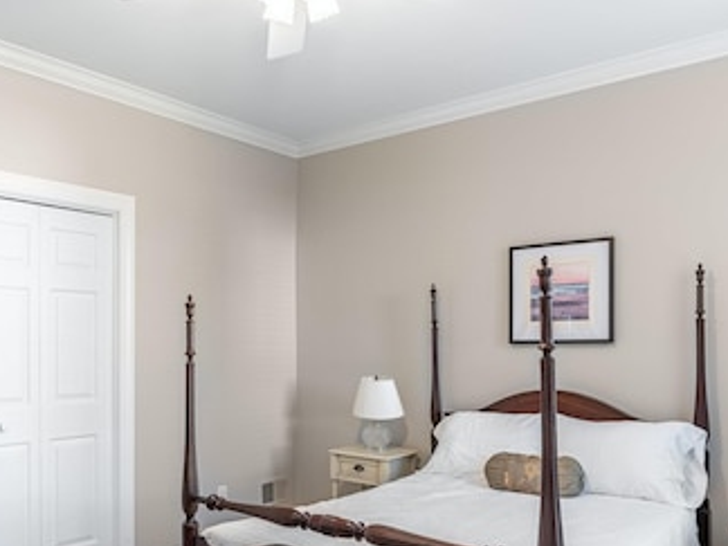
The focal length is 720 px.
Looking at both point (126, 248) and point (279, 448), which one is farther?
point (279, 448)

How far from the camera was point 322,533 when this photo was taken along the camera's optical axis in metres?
2.40

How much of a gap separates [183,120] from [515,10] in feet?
6.44

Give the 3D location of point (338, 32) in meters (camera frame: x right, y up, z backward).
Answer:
(-0.14, 1.08, -3.44)

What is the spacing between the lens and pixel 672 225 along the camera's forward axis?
3.83 meters

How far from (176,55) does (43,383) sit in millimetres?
1780

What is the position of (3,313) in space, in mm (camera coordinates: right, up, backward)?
(-1779, -191, -3327)

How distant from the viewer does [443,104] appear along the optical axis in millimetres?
4466

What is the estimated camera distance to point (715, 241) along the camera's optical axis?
3728 mm

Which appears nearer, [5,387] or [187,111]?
[5,387]

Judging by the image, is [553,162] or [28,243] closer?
[28,243]

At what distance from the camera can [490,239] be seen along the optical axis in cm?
433

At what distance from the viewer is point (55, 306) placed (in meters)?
3.58

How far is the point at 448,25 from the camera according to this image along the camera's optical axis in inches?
135

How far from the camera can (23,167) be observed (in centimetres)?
340

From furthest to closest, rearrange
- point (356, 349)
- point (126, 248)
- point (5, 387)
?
point (356, 349)
point (126, 248)
point (5, 387)

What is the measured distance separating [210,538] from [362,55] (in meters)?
2.39

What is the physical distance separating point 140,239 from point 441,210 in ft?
5.88

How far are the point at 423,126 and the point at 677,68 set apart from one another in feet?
4.41

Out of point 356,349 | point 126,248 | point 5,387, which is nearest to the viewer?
point 5,387

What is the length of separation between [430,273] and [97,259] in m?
1.97

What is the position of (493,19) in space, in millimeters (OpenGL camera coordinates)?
(527, 1081, -3404)

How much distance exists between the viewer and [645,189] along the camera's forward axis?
154 inches
